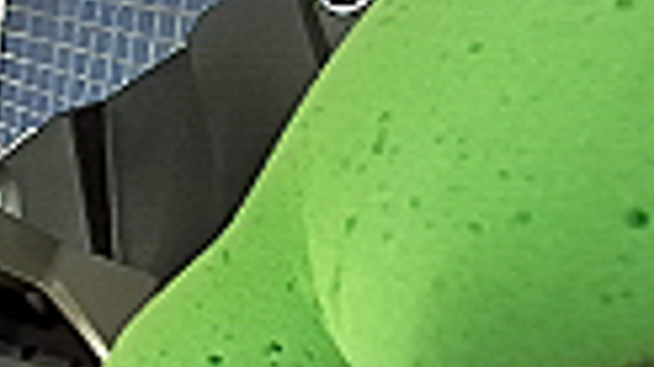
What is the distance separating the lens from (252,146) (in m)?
0.394

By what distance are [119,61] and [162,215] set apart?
46.4cm

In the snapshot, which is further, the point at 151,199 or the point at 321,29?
the point at 151,199

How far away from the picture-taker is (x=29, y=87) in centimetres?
92.2

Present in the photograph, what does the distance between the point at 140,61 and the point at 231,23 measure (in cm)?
46.8

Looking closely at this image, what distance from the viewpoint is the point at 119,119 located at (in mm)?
530

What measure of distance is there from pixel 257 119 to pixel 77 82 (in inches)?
25.42

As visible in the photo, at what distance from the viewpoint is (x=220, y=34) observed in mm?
407

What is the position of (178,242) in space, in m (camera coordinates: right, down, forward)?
(-0.151, 0.059, 0.468)

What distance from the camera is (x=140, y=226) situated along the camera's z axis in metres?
0.496

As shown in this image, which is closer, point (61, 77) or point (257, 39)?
point (257, 39)

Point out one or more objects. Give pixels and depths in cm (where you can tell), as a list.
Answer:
- sponge [545,162]
- blue tiled floor [93,29]: 83.2 cm

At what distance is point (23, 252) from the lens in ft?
0.827

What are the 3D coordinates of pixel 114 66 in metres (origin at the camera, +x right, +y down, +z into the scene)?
(-0.386, -0.213, 0.821)

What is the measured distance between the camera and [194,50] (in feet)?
1.389

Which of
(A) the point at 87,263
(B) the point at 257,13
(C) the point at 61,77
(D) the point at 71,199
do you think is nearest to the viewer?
(A) the point at 87,263

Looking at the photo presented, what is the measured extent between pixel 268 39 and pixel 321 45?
0.170 ft

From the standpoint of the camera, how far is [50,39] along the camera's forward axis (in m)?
0.882
